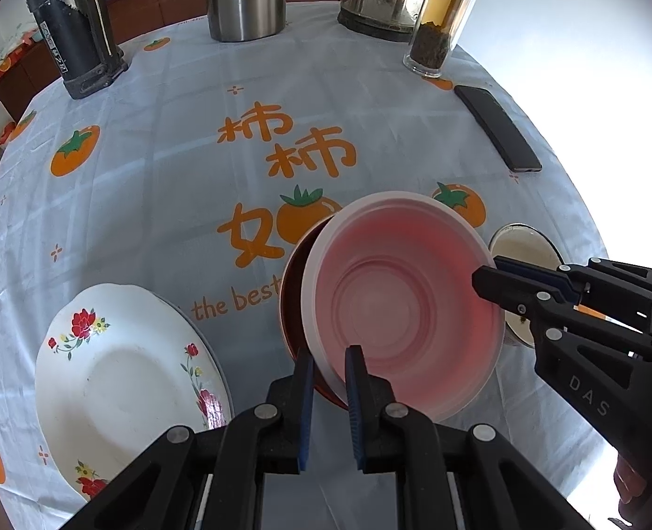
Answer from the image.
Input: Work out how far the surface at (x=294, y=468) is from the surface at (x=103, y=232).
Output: Around 10.7 inches.
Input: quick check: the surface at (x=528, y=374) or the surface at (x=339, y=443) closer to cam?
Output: The surface at (x=339, y=443) is nearer the lens.
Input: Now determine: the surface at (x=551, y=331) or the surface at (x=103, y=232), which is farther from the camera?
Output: The surface at (x=103, y=232) is deeper.
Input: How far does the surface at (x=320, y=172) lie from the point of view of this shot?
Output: Close to 10.0 inches.
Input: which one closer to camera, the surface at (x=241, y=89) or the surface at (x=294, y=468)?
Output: The surface at (x=294, y=468), it seems.
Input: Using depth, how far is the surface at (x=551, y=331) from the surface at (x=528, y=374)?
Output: About 7.2 inches, straight-line.
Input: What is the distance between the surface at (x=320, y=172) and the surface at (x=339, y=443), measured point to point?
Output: 8.9 inches or so.
